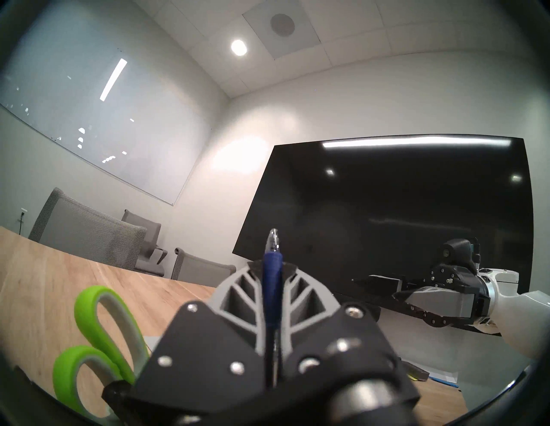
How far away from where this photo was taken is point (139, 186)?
2.213 m

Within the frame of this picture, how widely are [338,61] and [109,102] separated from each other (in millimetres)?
2380

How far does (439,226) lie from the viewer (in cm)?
87.1

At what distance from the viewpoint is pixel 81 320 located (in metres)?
0.075

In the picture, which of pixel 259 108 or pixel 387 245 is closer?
pixel 387 245

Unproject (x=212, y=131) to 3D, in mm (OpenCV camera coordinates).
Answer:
(-849, -1121, 2847)

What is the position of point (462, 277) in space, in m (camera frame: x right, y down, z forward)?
(0.233, 0.082, 0.219)

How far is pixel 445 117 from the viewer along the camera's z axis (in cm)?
116.2

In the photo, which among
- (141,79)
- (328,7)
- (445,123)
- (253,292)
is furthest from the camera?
(141,79)

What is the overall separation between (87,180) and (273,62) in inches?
92.24

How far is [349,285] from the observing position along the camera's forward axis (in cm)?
99.8

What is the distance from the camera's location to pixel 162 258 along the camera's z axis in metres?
2.213

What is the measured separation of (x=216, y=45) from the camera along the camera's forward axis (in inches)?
86.02

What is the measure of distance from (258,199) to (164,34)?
2.468m

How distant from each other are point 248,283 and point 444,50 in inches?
94.43

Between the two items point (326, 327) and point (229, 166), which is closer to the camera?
point (326, 327)

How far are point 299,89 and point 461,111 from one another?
1.545 m

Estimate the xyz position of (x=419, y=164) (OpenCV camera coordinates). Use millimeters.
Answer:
(772, -248, 1034)

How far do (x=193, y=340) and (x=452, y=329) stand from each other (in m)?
1.203

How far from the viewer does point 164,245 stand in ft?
7.705

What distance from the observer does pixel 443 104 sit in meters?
1.200

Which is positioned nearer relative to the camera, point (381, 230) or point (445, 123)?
point (381, 230)

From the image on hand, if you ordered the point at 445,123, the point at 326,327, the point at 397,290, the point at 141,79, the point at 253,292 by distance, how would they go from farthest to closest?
the point at 141,79 > the point at 445,123 > the point at 397,290 > the point at 253,292 > the point at 326,327
